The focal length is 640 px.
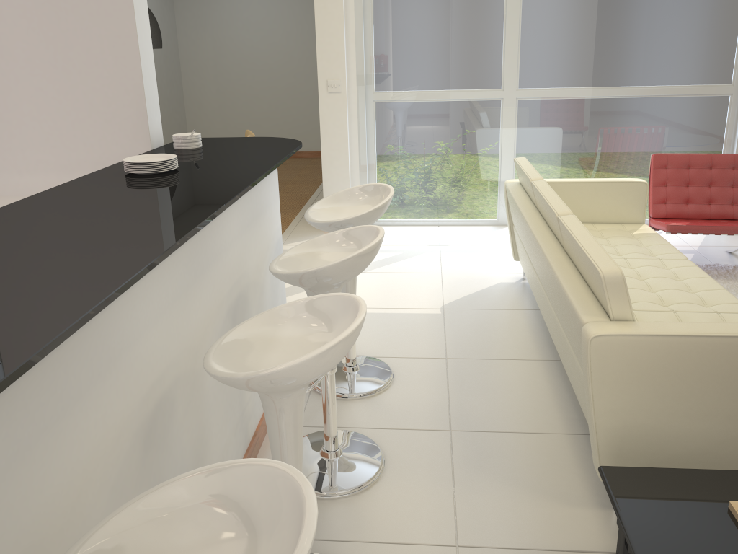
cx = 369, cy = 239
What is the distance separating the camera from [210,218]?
6.15 feet

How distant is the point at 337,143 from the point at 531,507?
4055 millimetres

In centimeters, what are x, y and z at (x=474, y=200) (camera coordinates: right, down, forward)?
(101, -37, 608)

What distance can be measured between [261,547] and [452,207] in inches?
206

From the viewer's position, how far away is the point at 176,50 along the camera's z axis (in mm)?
9806

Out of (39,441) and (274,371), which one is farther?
(274,371)

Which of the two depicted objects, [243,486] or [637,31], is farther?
[637,31]

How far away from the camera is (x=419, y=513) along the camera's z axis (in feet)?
7.83

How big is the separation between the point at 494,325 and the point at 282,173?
5615 millimetres

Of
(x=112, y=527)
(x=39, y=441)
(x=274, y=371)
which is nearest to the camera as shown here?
(x=112, y=527)

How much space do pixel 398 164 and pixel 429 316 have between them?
7.46ft

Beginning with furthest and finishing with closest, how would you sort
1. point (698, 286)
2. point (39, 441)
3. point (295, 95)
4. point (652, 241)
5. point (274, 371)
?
point (295, 95) → point (652, 241) → point (698, 286) → point (274, 371) → point (39, 441)

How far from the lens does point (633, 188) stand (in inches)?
174

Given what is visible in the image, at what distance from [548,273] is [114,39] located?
232 cm

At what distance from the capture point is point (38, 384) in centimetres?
123

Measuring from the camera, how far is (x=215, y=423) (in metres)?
2.25

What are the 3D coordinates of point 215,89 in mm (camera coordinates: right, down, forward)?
(-2409, -2360, 10034)

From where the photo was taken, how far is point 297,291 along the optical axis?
4.59m

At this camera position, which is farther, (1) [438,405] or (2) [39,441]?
(1) [438,405]

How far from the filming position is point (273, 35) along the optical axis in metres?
9.72

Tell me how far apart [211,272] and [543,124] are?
435 cm

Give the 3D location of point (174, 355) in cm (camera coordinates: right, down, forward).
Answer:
(-57, 34, 188)

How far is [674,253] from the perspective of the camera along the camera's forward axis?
383cm
